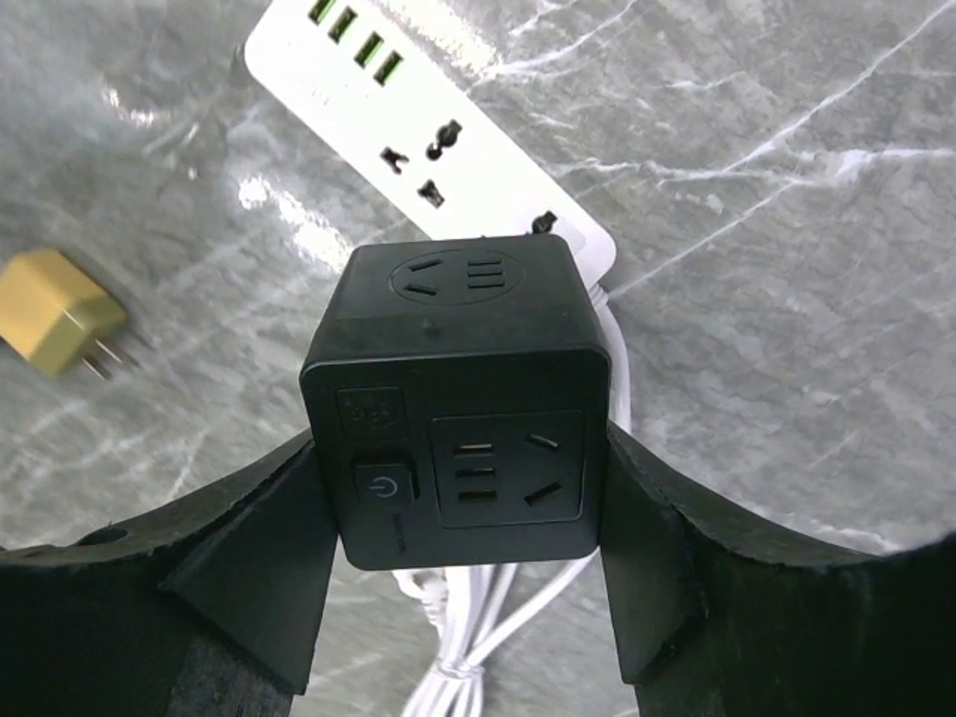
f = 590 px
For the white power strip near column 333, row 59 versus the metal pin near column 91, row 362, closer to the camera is the white power strip.
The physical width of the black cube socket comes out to 57 millimetres.
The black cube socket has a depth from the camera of 110 millimetres.
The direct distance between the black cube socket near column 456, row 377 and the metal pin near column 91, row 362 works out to 269 millimetres.
